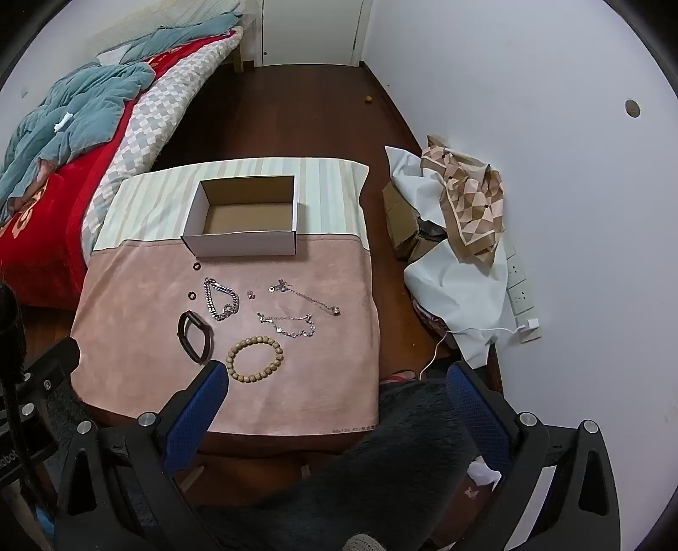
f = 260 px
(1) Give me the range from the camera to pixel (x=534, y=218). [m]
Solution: 0.571 m
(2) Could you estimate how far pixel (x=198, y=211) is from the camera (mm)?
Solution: 393 mm
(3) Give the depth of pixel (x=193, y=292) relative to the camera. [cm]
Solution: 38.0 cm
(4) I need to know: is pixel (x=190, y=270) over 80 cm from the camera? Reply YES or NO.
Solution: NO
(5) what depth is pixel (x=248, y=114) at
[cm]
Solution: 125.9 cm
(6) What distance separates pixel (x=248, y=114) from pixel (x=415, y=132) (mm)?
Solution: 980 mm
